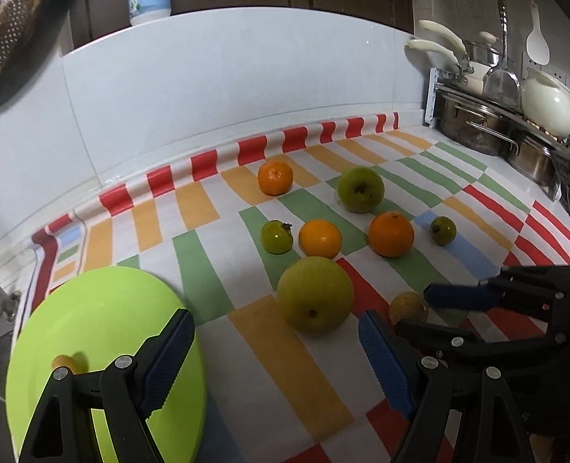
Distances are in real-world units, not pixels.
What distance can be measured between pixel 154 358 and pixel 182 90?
323mm

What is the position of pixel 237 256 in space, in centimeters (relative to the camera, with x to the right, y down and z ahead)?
(-4.3, 2.2, 21.7)

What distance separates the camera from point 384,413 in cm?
10.9

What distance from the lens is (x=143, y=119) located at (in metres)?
0.265

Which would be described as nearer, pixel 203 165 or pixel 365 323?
pixel 365 323

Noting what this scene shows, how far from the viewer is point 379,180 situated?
0.765 feet

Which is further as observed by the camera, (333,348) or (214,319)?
(214,319)

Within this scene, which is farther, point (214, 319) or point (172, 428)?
point (214, 319)

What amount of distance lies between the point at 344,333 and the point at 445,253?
0.441ft

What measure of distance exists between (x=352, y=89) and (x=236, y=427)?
20.14 inches

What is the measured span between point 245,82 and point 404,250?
305mm

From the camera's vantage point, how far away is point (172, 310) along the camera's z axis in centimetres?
15.3

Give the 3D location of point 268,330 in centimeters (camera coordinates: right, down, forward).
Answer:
(-1.1, 6.8, 16.0)

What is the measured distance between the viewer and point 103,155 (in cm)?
25.7

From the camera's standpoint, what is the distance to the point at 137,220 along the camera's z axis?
274 mm

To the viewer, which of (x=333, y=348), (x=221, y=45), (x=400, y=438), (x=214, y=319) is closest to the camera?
(x=400, y=438)

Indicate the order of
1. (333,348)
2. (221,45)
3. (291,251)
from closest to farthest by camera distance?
(333,348), (291,251), (221,45)

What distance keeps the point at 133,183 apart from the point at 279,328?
0.872 ft

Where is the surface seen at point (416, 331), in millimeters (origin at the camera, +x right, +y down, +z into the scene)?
(78, 57, 120)

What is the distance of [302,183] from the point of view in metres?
0.308

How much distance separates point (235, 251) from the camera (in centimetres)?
22.2

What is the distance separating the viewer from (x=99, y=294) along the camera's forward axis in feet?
0.557

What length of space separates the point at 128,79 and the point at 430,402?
1.254 feet
